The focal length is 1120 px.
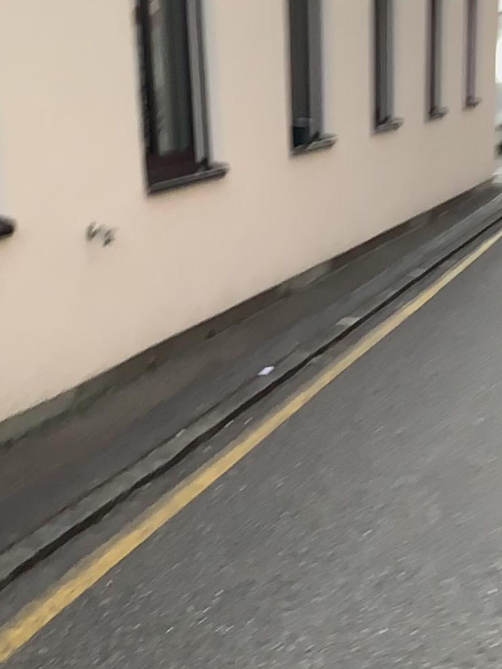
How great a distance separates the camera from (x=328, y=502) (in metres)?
4.44

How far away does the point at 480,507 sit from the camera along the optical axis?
14.0ft

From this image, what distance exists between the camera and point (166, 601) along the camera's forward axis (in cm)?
364

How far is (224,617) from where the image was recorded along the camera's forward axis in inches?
138

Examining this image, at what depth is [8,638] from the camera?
343 cm

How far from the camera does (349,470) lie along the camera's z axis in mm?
4778
